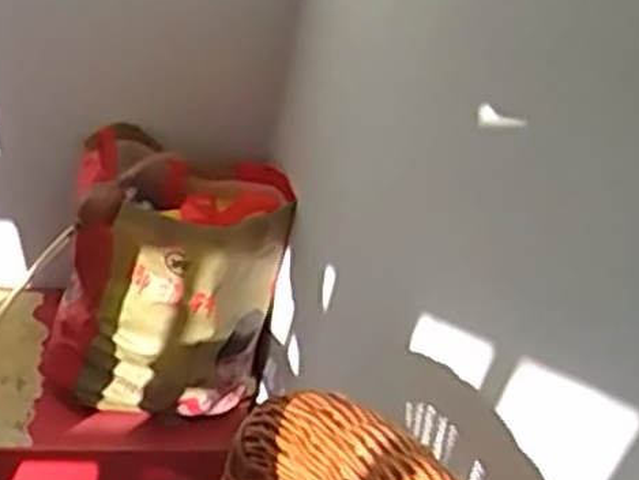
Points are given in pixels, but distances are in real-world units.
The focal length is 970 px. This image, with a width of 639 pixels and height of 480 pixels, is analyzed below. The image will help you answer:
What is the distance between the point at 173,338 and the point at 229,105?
0.28 meters

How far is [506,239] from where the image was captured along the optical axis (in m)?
0.85

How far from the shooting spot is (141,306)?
1051 millimetres

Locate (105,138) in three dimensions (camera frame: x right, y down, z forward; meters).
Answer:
(-0.257, -0.122, 1.147)

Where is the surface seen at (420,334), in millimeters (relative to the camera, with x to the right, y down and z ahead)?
(71, 69, 716)

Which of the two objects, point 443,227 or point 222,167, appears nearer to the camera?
point 443,227

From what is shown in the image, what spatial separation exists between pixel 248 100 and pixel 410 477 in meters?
0.73

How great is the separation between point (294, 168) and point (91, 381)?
0.35 m

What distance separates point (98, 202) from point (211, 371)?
0.780 ft

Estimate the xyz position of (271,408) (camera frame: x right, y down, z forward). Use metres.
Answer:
(-0.029, 0.100, 0.574)

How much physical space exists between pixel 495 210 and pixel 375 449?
408 mm

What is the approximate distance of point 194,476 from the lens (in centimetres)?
118.3

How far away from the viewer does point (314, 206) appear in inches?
42.51

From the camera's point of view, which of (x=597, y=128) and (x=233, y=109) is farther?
(x=233, y=109)

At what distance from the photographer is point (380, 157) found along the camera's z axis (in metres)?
1.00

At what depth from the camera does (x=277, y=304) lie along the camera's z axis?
1.13m

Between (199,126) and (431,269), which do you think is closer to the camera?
(431,269)

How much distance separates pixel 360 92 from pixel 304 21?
11.7cm

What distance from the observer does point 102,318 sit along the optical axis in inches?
42.43

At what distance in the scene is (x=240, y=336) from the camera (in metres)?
1.12

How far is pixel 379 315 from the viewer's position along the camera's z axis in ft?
3.22

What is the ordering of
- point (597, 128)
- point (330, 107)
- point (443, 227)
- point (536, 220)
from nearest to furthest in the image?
1. point (597, 128)
2. point (536, 220)
3. point (443, 227)
4. point (330, 107)

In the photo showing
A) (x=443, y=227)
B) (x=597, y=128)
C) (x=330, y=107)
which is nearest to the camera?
(x=597, y=128)
